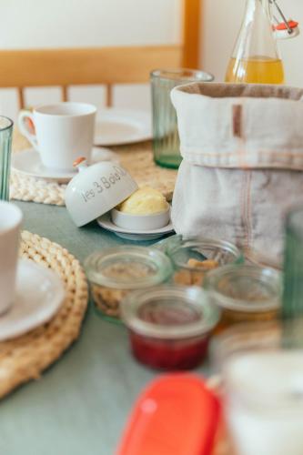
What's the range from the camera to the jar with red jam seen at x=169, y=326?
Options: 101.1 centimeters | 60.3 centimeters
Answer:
101.1 centimeters
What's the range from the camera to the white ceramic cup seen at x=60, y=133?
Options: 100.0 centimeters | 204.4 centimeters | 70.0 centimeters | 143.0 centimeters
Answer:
143.0 centimeters
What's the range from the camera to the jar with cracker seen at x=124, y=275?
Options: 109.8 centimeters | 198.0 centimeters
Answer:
109.8 centimeters
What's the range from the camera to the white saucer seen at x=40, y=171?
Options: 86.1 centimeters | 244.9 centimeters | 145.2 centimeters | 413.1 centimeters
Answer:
145.2 centimeters
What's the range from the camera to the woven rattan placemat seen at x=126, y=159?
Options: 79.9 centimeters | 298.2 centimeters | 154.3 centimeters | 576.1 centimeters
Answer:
154.3 centimeters
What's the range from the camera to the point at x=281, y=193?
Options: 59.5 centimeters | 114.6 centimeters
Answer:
114.6 centimeters
